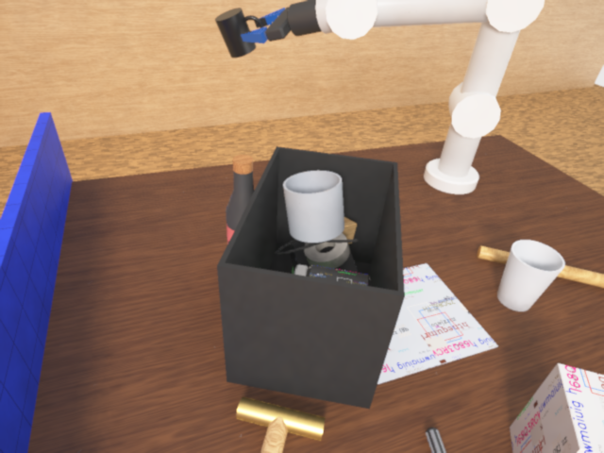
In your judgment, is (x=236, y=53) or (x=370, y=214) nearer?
(x=370, y=214)

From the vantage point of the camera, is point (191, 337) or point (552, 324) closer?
point (191, 337)

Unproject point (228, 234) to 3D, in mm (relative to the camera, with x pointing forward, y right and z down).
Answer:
(669, -121, 13)

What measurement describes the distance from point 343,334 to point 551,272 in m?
0.388

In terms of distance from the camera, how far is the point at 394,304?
16.70 inches

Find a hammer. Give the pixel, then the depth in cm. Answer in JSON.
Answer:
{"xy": [279, 423], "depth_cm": 49.8}

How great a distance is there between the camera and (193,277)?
2.373ft

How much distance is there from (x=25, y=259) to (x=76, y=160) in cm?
221.0

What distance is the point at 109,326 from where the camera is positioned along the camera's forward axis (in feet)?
2.062

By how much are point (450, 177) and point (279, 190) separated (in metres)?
0.507

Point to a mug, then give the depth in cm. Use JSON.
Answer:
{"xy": [234, 29], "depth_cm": 93.5}

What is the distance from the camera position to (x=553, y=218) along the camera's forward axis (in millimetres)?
954

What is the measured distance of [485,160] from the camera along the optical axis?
1.176 meters

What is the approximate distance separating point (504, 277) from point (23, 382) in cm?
73.3

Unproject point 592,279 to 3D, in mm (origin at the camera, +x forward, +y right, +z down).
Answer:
(760, 546, 100)

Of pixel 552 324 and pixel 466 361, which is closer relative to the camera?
pixel 466 361

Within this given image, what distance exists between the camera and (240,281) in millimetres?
442

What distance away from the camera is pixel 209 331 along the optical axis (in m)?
0.632

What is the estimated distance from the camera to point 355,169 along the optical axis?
2.185ft
